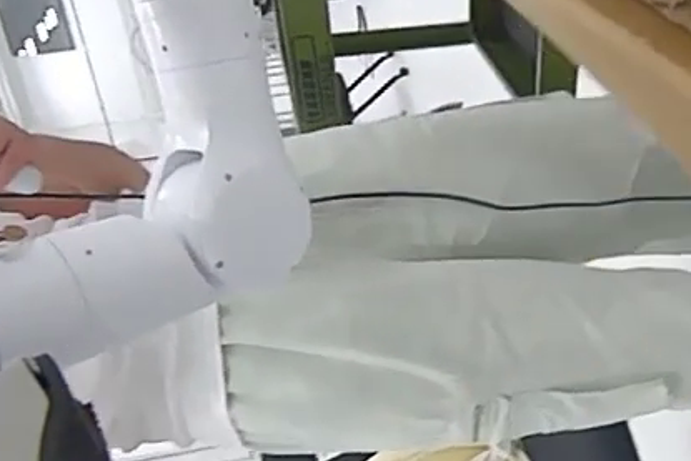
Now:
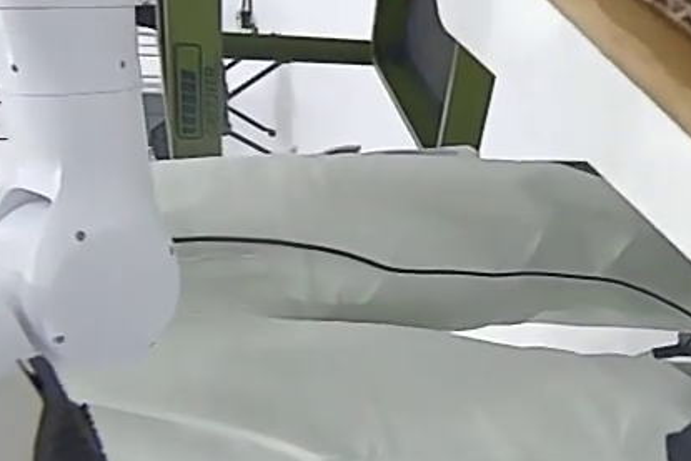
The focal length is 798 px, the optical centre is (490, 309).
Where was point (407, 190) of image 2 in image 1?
[509, 135]
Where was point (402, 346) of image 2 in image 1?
[515, 275]
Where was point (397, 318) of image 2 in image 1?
[509, 254]
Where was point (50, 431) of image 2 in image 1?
on the gripper
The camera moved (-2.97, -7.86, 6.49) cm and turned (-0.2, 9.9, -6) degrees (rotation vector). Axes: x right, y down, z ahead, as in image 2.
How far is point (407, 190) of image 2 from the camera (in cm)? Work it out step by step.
Match in image 1: (509, 135)
Lens distortion: small
Without the rotation = (509, 135) rotated by (0.2, -9.9, 6) degrees = (389, 126)
Disparity in y = 126 − 190 = -64 px
Pixels from centre = 126 − 309 = -183 px
Depth = (focal length × move down − pixels from centre × move ahead) / disparity = (798 × (-7.86) − (-183) × 6.49) / (-64) = (-6272.28 − (-1187.67)) / (-64) = -5084.61 / (-64) = 79.4 cm
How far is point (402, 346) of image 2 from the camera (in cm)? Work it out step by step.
Match in image 1: (515, 275)
Lens distortion: small
Without the rotation = (515, 275) rotated by (0.2, -9.9, 6) degrees = (380, 267)
Disparity in y = 267 − 346 = -79 px
Pixels from centre = 267 − 309 = -42 px
Depth = (focal length × move down − pixels from centre × move ahead) / disparity = (798 × (-7.86) − (-42) × 6.49) / (-79) = (-6272.28 − (-272.58)) / (-79) = -5999.7 / (-79) = 75.9 cm
